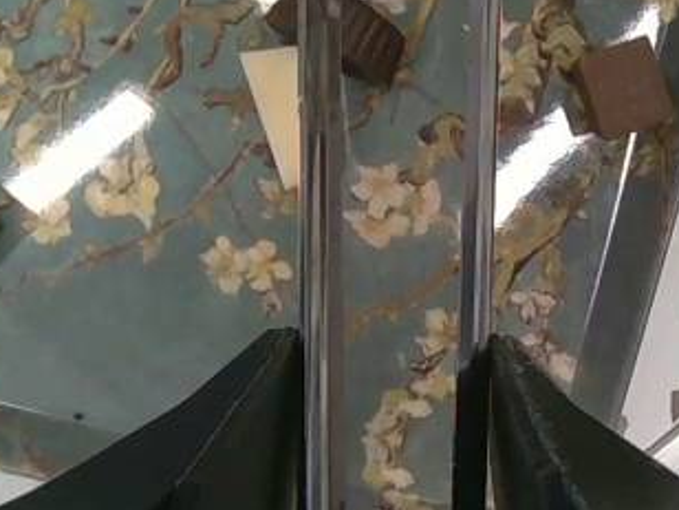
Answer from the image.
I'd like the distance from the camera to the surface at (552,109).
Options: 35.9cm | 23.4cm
23.4cm
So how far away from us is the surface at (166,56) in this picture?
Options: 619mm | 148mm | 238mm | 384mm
238mm
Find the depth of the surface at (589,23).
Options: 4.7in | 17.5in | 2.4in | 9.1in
9.1in
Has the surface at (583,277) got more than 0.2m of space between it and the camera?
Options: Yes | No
Yes
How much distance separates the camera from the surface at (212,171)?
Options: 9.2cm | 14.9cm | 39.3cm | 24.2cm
24.2cm
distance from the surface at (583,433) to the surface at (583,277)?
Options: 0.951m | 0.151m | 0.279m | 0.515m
0.151m
